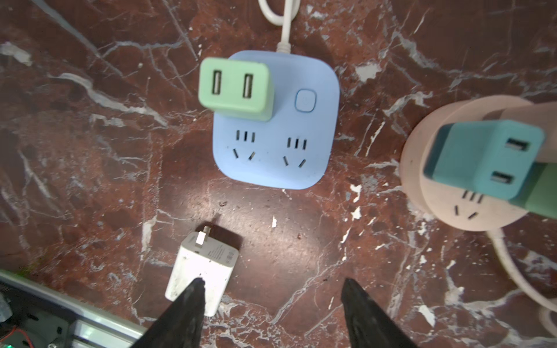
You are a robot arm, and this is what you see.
With the gripper at the image centre, which of its sides is more likely to bump the blue socket block at (482,155), left or right?
right
If the image's left-right axis were reversed, which side of the boxy white plug at (206,259) would the blue socket block at (482,155) be on: right or left?
left
Suppose we store range-from-camera for the boxy white plug at (206,259) and the blue socket block at (482,155). Which gets the maximum of the two ranges, the boxy white plug at (206,259) or the blue socket block at (482,155)?
the boxy white plug
